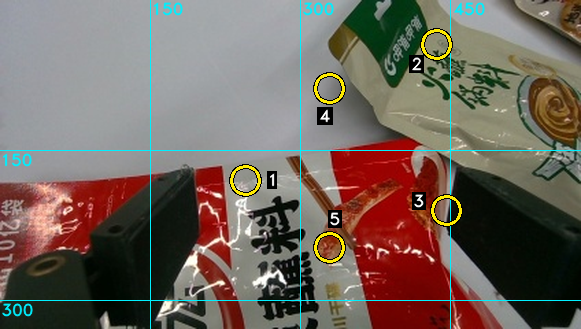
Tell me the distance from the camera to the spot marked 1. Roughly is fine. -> Approximately 16 centimetres.
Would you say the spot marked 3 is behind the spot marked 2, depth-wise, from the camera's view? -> no
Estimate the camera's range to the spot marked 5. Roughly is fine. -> Maybe 14 centimetres.
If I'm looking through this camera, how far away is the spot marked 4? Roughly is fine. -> The depth is 19 centimetres.
